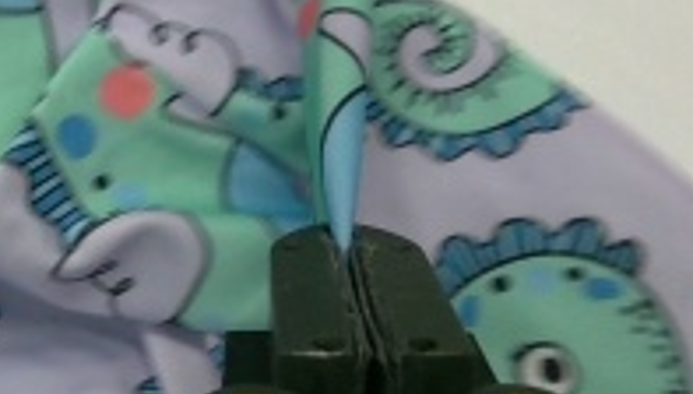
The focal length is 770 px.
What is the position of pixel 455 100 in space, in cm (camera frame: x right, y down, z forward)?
(1.9, -1.7, 14.3)

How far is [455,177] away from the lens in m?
0.137

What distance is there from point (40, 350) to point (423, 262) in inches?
2.51

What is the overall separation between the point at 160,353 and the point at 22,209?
0.032 metres

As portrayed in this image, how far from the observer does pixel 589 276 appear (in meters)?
0.128

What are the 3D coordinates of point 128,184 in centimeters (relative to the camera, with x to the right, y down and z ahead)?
(-3.7, -0.2, 12.5)

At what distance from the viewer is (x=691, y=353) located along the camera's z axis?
12.2 centimetres

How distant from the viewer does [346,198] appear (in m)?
0.113

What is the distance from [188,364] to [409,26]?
77 millimetres

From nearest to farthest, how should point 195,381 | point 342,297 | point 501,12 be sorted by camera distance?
point 342,297 < point 195,381 < point 501,12

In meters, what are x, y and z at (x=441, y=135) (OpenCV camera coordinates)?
(0.017, -0.011, 0.141)

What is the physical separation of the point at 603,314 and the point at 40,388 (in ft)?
0.293

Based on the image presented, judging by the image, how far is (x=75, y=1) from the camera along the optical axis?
0.141 m

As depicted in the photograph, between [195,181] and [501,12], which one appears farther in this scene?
[501,12]

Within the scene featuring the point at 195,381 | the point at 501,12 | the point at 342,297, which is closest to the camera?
the point at 342,297

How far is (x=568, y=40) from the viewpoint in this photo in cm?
19.5

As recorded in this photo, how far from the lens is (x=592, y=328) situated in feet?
0.407

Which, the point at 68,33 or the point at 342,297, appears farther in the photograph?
the point at 68,33

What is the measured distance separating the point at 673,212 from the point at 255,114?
0.071m

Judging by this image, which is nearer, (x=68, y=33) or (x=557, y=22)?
(x=68, y=33)

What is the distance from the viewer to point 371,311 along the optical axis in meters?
0.091

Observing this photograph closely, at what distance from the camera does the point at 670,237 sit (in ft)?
0.418

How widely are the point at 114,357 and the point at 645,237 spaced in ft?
0.289
